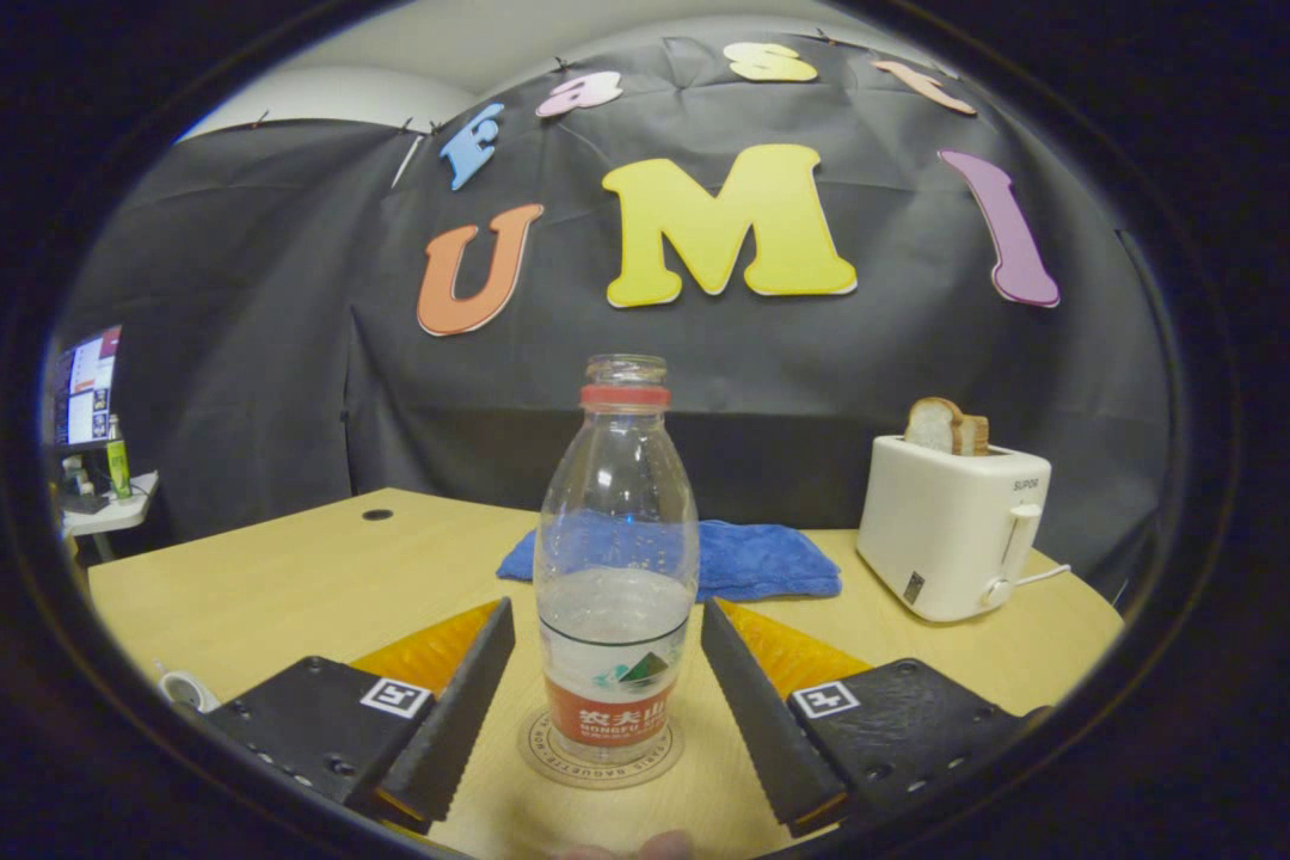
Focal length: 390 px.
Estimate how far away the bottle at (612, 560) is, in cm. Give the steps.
True size ≈ 5.7 cm
Opposite edges: (534, 560), (698, 560)
Size in pixels = 698 - 534 = 164 px
Depth = focal length * true size / size in pixels = 390 * 5.7 / 164 = 13.6 cm
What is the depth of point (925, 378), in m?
0.381
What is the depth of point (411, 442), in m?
0.739
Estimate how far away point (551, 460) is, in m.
0.637
